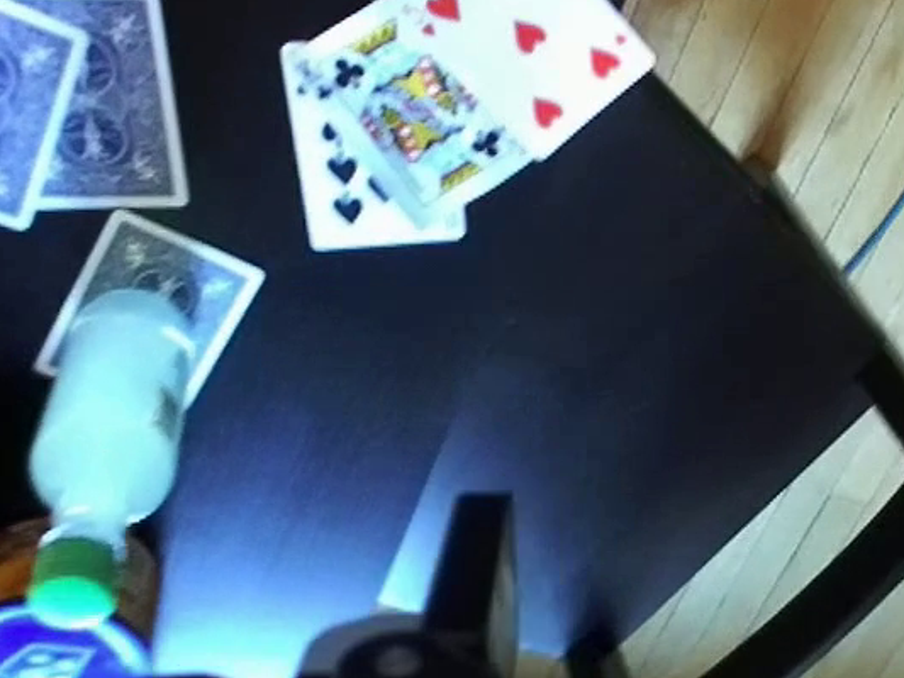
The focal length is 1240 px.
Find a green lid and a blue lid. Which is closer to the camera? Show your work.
Green lid: at (75, 561), depth ≈ 39.8 cm
Blue lid: at (29, 672), depth ≈ 53.7 cm
Compare the depths: 39.8 < 53.7
Closer to the camera: green lid
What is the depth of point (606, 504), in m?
1.017
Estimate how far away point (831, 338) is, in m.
0.979
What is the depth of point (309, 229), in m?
0.522
